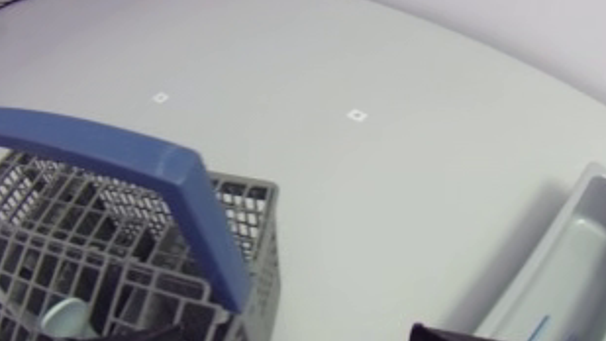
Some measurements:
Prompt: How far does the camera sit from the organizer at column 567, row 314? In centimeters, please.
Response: Around 31.0 cm.

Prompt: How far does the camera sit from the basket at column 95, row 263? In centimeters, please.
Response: Around 21.0 cm.

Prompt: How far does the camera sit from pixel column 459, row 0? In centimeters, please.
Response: Around 60.5 cm.

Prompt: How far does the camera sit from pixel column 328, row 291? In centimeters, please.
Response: Around 33.9 cm.

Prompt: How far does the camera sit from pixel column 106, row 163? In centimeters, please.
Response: Around 14.3 cm.

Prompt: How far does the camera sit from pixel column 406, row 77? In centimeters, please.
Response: Around 53.4 cm.

